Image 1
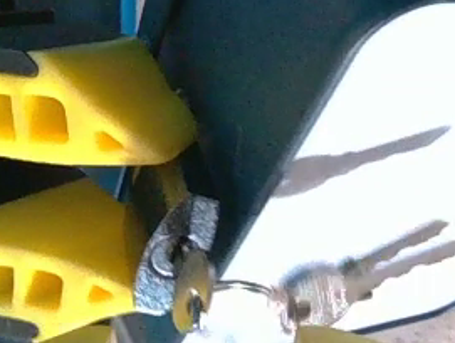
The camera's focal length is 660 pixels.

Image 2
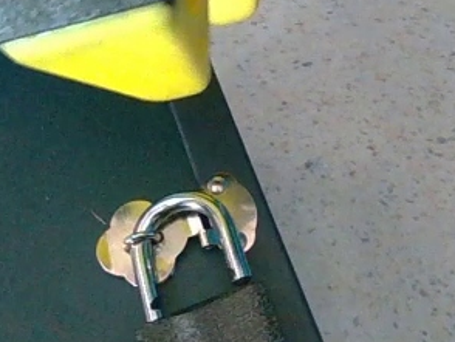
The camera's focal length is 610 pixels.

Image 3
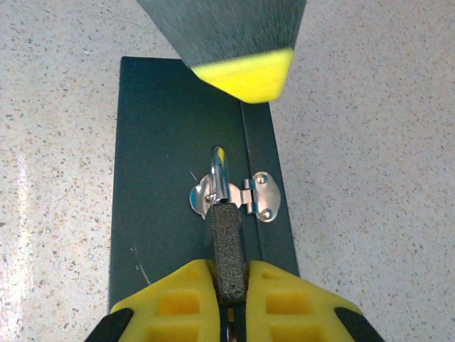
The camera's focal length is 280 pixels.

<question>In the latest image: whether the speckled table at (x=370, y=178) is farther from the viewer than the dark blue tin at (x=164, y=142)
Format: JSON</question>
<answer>{"estimate": true}</answer>
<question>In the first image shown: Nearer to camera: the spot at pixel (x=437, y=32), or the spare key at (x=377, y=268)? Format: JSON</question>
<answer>{"estimate": "spot at pixel (x=437, y=32)"}</answer>
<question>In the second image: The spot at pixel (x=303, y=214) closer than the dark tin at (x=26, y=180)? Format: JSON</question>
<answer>{"estimate": false}</answer>
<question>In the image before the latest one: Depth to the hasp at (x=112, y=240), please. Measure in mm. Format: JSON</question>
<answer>{"estimate_mm": 155}</answer>
